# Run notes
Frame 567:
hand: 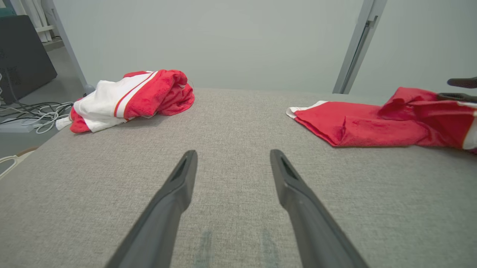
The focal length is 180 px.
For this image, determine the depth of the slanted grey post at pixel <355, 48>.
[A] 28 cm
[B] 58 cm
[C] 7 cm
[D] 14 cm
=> B
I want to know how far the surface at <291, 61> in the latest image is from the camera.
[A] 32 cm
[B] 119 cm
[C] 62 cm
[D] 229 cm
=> C
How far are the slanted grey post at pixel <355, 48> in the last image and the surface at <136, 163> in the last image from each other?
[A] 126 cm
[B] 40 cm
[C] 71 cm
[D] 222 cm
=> C
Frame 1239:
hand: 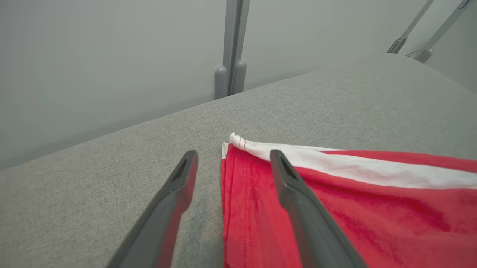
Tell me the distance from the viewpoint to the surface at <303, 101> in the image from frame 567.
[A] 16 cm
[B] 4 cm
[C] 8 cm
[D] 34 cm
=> D
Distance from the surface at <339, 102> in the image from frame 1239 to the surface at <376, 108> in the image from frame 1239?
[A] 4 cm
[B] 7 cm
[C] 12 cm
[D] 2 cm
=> B
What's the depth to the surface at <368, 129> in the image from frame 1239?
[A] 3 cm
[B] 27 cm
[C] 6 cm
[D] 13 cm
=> B
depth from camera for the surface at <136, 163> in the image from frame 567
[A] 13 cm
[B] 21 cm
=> B
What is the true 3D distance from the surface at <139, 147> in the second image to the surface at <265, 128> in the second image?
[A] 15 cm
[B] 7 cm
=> A
